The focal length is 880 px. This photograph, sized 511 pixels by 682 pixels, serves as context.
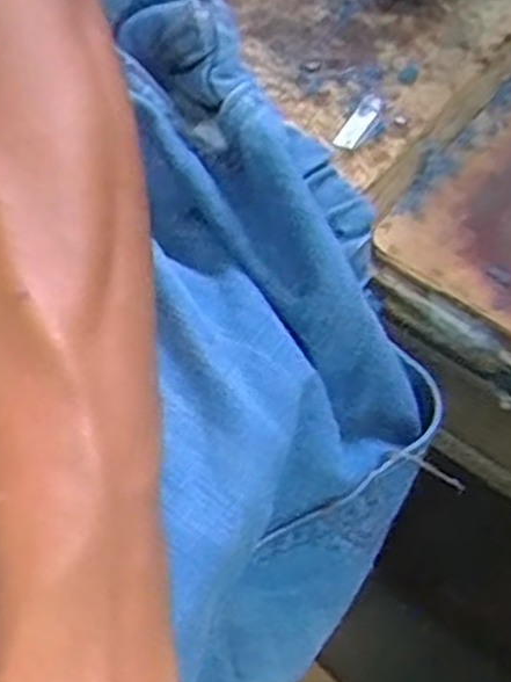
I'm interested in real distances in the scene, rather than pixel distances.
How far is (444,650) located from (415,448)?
709 mm

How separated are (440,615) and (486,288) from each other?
665 mm

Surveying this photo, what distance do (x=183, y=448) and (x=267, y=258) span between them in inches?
2.94

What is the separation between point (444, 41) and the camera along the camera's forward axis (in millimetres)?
408

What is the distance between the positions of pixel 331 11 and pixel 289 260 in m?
0.16

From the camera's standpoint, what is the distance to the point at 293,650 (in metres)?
0.34

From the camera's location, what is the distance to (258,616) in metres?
0.32

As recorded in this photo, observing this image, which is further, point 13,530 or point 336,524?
point 336,524

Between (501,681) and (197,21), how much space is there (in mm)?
806

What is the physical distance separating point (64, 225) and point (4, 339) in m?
0.04

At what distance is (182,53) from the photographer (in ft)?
1.05

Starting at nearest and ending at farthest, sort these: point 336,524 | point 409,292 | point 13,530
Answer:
point 13,530 → point 336,524 → point 409,292

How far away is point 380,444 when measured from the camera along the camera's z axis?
30.8cm

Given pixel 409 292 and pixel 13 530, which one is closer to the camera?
pixel 13 530

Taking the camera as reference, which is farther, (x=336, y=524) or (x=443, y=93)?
(x=443, y=93)

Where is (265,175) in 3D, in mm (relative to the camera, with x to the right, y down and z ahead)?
(3, -53, 303)

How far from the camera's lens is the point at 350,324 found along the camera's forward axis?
0.993 feet

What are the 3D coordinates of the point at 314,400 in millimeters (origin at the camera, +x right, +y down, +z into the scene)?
(19, 21, 294)

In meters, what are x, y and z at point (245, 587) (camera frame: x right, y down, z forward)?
(-0.004, 0.089, 0.307)

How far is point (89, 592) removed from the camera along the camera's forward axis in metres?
0.20

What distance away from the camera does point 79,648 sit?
0.19 m

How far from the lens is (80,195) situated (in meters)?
0.24

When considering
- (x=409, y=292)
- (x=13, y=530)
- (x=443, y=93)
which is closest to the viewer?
(x=13, y=530)
